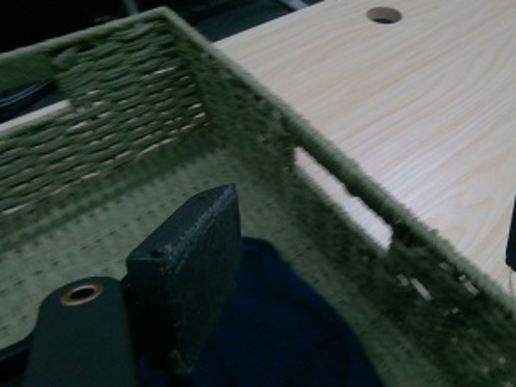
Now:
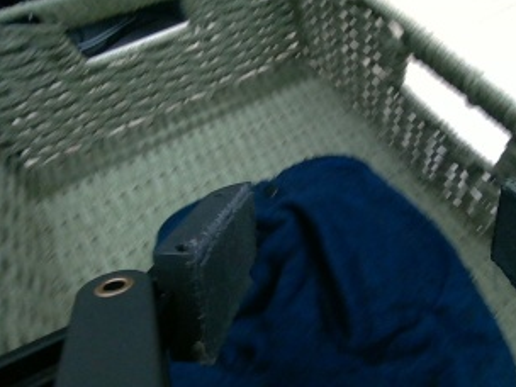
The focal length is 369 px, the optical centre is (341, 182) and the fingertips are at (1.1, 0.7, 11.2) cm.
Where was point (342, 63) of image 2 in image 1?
[242, 138]
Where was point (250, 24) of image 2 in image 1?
[144, 99]
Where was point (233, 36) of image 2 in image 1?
[126, 112]
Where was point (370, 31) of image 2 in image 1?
[257, 112]
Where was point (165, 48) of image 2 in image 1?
[42, 130]
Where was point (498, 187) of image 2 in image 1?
[394, 274]
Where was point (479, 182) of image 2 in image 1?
[377, 268]
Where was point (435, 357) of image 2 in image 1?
out of view
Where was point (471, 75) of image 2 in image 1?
[346, 166]
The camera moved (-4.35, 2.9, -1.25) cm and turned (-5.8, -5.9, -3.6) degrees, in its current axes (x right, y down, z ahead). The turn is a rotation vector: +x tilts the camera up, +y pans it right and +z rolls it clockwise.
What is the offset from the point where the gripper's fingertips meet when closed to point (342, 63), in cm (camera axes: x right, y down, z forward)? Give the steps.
Same point in image 1: (242, 138)
Lens distortion: small
Without the rotation = (242, 138) rotated by (5.8, 5.9, 3.6) degrees = (284, 96)
Parallax in x = 284 - 342 = -58 px
Pixels from centre = 284 - 341 = -57 px
Depth = (focal length * move right - pixels from centre * move ahead) / parallax = (369 * (-4.35) - (-57) * (-1.25)) / (-58) = (-1605.15 - 71.25) / (-58) = -1676.4 / (-58) = 28.9 cm
Right of the camera = (x - centre x) * depth / focal length = (342 - 341) * 28.9 / 369 = 0.1 cm
Down from the camera = (y - centre y) * depth / focal length = (63 - 182) * 28.9 / 369 = -9.3 cm
From the fingertips = (right, down, depth) - fingertips = (0.1, -9.3, 28.9) - (1.1, 0.7, 11.2) = (-1.0, -10.0, 17.7) cm
Between the fingers? no
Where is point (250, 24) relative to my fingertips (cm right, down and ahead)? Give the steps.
Same point in image 1: (144, 99)
Lens distortion: small
Without the rotation = (144, 99) rotated by (5.8, 5.9, 3.6) degrees = (192, 53)
Parallax in x = 192 - 250 = -58 px
Pixels from centre = 192 - 341 = -149 px
Depth = (focal length * move right - pixels from centre * move ahead) / parallax = (369 * (-4.35) - (-149) * (-1.25)) / (-58) = (-1605.15 - 186.25) / (-58) = -1791.4 / (-58) = 30.9 cm
Right of the camera = (x - centre x) * depth / focal length = (250 - 341) * 30.9 / 369 = -7.6 cm
Down from the camera = (y - centre y) * depth / focal length = (24 - 182) * 30.9 / 369 = -13.2 cm
From the fingertips = (right, down, depth) - fingertips = (-7.6, -13.2, 30.9) - (1.1, 0.7, 11.2) = (-8.7, -13.9, 19.7) cm
Between the fingers? no
